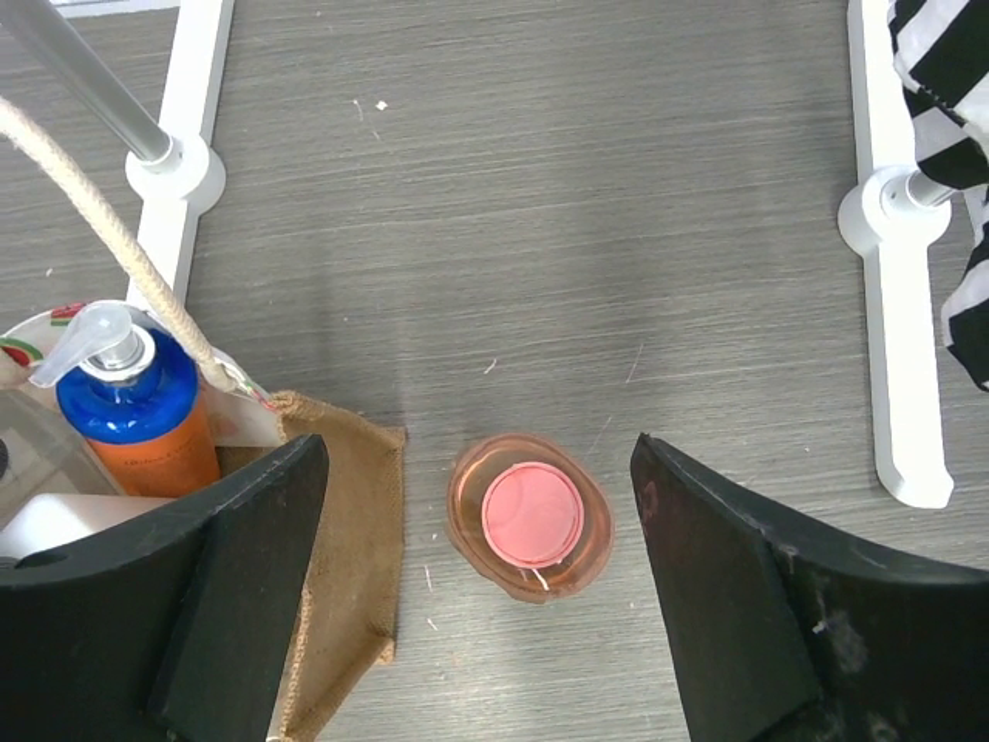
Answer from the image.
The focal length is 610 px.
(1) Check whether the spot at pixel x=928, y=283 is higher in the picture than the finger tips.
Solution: yes
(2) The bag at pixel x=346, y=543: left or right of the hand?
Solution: left
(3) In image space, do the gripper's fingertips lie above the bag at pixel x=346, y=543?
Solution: yes
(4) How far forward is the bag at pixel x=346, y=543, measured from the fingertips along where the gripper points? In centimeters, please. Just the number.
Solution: 3.4
